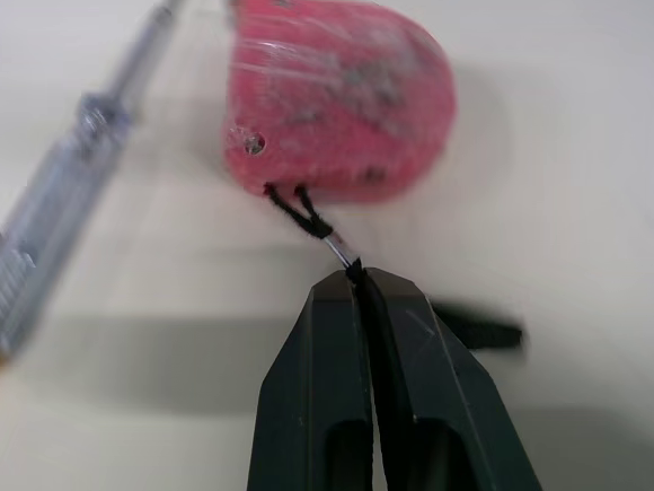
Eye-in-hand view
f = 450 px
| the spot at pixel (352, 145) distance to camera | 10.0cm |
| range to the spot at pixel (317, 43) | 10.6cm |
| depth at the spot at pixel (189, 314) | 9.9cm |
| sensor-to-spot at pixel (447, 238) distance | 11.1cm |
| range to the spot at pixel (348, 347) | 6.8cm |
